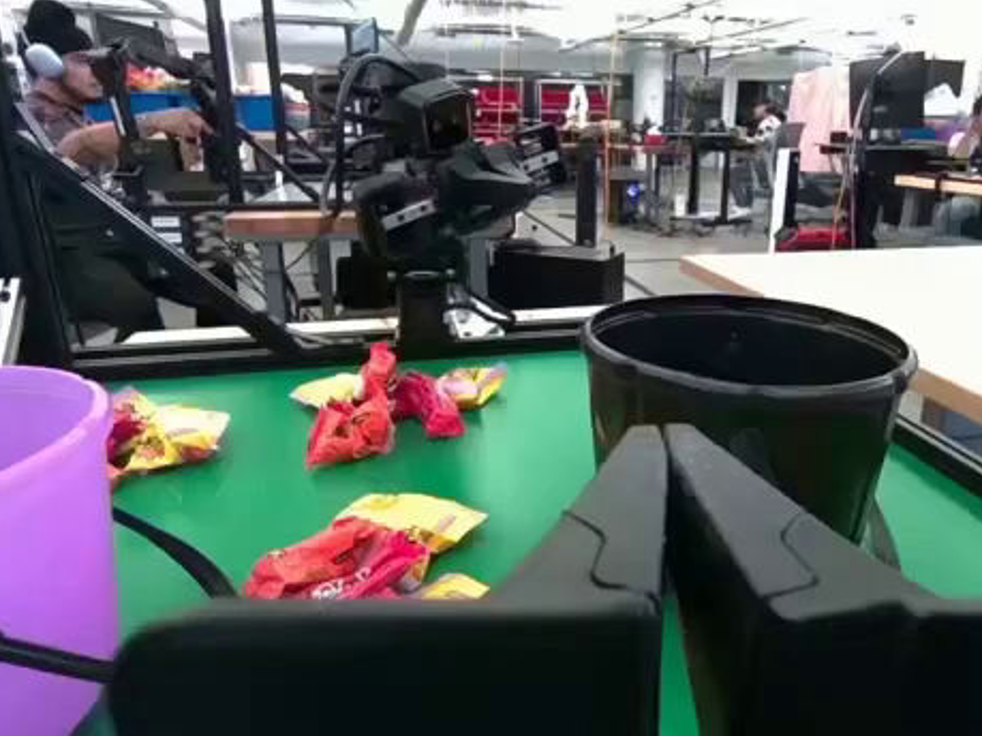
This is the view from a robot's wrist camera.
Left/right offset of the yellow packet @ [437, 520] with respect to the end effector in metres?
0.102 to the left
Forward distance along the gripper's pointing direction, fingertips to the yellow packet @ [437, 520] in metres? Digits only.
0.256
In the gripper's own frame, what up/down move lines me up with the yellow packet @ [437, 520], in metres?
0.188 down
